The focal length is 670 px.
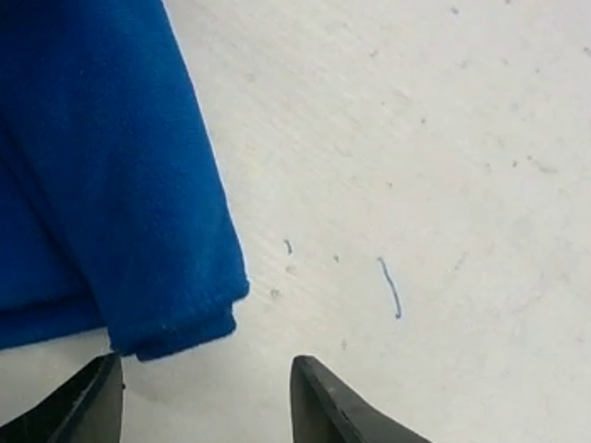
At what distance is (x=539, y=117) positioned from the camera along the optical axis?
295 millimetres

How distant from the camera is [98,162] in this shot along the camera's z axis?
0.169 meters

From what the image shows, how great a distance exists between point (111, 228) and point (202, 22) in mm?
97

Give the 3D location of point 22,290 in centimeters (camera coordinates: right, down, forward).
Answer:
(-7.9, 2.0, 18.2)

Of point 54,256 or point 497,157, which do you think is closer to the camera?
point 54,256

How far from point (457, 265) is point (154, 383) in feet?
0.420

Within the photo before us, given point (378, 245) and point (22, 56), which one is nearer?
point (22, 56)

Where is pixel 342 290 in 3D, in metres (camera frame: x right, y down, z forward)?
(0.017, 0.026, 0.246)

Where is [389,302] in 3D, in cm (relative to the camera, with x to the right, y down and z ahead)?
(3.5, 3.1, 25.4)

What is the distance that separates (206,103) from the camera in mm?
233

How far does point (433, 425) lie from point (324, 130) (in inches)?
4.70

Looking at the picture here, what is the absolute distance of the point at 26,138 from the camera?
0.560ft

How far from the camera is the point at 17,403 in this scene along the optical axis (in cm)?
19.3

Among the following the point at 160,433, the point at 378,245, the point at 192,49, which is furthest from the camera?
the point at 378,245

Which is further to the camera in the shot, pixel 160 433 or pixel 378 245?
pixel 378 245

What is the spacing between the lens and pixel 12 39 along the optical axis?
0.554 ft

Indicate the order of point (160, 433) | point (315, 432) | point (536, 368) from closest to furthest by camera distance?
point (315, 432) < point (160, 433) < point (536, 368)

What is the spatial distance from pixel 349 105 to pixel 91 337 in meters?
0.127

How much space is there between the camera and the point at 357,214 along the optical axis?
9.94 inches

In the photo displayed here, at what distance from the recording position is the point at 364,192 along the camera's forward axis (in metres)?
0.255

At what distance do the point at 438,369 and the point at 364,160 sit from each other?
85 millimetres

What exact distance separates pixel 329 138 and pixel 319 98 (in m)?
0.015

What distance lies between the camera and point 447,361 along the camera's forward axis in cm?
26.1
